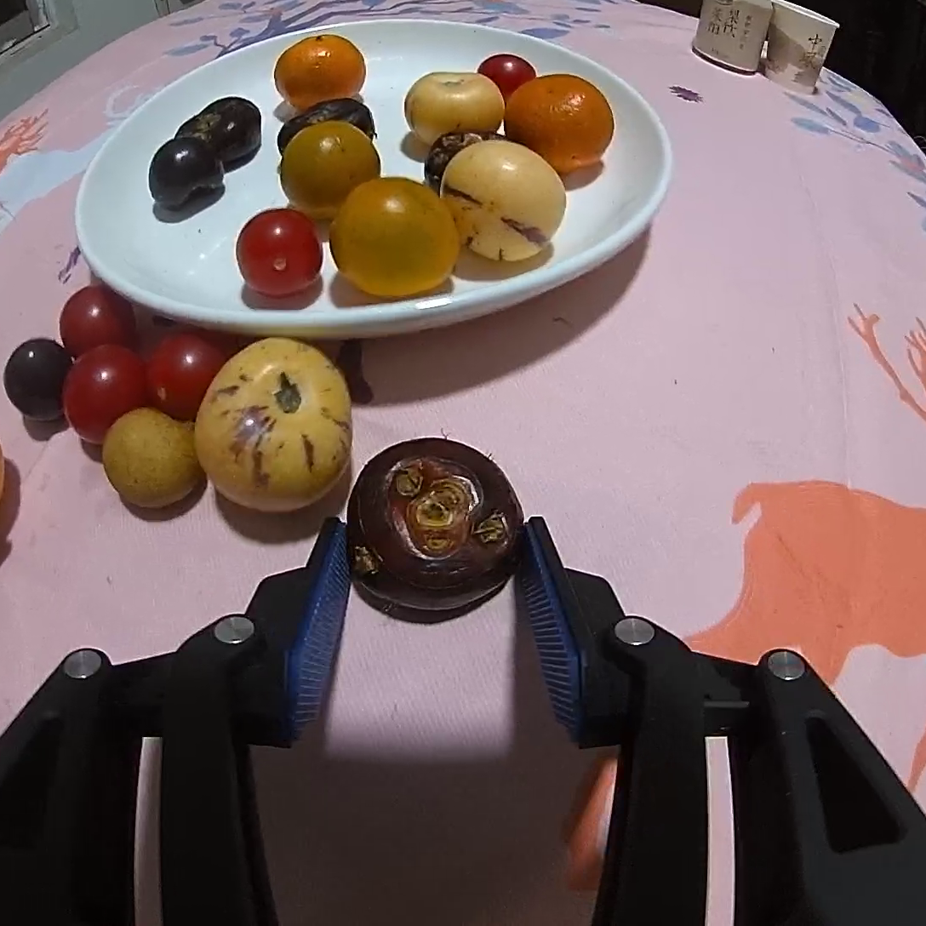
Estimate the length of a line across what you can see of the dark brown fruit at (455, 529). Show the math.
True size ≈ 3.8 cm
Edges: (348, 527), (520, 531)
Size in the image = √((520 - 348)² + (531 - 527)²) = 172 px
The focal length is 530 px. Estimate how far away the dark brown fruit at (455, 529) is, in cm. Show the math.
Depth = focal length × true size / size in the image = 530 × 3.8 / 172 = 11.7 cm
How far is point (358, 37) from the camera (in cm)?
26.5
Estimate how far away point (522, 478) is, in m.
0.14
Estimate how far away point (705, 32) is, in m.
0.34
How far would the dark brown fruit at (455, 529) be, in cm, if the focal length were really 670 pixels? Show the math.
Depth = focal length × true size / size in the image = 670 × 3.8 / 172 = 14.8 cm
